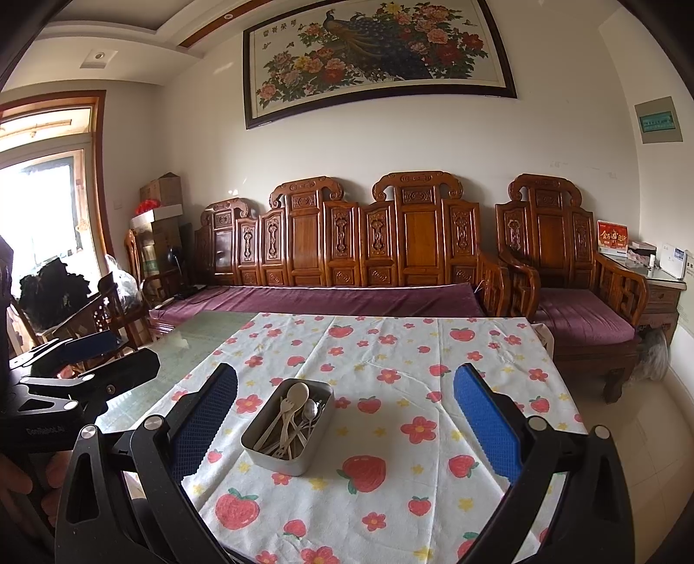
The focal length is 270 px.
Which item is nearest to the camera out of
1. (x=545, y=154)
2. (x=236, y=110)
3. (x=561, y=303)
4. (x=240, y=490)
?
(x=240, y=490)

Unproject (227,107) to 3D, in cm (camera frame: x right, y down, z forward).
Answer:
(-91.8, -143.9, 155.4)

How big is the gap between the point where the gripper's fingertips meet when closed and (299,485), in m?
0.37

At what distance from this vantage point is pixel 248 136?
1.61 metres

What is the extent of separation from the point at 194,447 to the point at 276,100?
1973mm

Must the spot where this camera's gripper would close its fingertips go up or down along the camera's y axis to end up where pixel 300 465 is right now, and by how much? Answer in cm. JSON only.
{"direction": "down", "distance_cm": 24.6}

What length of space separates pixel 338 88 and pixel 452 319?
1497mm

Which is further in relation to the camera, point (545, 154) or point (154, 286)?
point (154, 286)

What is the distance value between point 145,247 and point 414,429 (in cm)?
224.0

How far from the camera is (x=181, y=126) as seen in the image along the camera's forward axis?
170.7cm

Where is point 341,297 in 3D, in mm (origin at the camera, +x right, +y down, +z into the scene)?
(-23, 26, 1418)

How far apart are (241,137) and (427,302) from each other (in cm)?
170.4

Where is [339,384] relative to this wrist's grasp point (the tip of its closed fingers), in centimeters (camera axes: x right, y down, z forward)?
(-1.5, 18.1, 48.3)

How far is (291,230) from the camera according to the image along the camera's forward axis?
168.2cm

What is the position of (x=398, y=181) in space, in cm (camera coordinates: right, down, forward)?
(30.3, -63.5, 141.4)

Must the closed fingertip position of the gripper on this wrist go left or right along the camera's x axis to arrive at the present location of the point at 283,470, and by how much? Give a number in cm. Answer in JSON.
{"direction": "left", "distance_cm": 10.6}

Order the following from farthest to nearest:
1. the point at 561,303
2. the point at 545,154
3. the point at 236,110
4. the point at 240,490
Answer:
the point at 236,110, the point at 545,154, the point at 561,303, the point at 240,490

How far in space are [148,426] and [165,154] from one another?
2769 millimetres

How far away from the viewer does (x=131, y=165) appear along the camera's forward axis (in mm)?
1681

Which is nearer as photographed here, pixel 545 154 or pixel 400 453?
pixel 400 453

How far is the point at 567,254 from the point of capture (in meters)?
1.15

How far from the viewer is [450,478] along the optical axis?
33.4 cm

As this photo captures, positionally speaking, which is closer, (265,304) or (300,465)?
(300,465)

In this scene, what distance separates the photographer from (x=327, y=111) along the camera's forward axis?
1411 mm

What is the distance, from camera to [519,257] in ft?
4.15

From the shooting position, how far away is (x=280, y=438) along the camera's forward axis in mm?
454

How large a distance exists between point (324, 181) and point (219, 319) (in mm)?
1029
